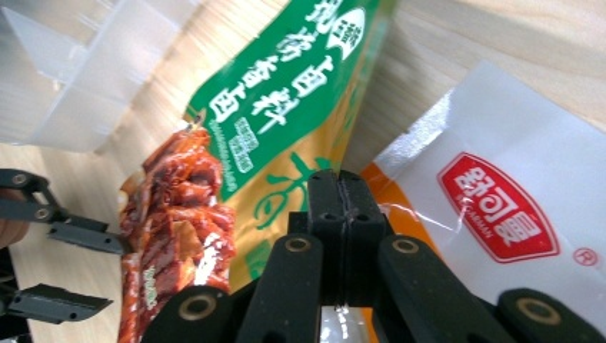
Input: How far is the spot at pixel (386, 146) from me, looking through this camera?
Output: approximately 0.153 meters
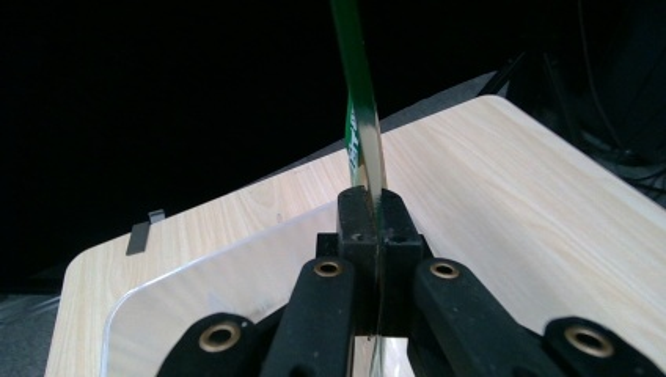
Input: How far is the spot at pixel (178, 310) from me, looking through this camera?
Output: approximately 0.285 meters
